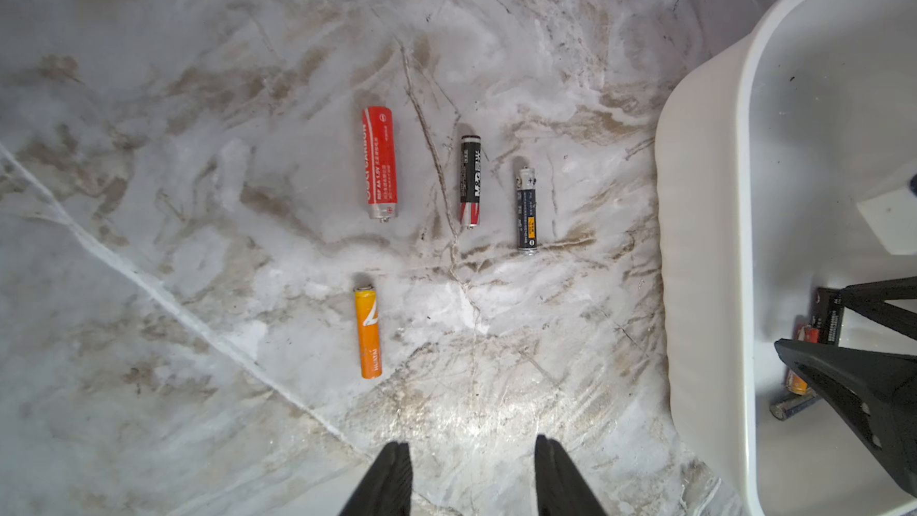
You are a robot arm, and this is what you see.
Side offset from my fingertips to the black-and-silver battery at pixel (527, 175)? (Unit: millimetres)

27 millimeters right

How far from the tips of my gripper is the red battery at pixel (378, 127)? (Unit: millimetres)

132 millimeters

The orange battery at pixel (368, 331) sideways from the fingers: how far? (Unit: millimetres)

53 millimeters left

How far away from the viewer does the black-and-silver battery at pixel (527, 175) sit? (Unit: millimetres)

180 millimeters

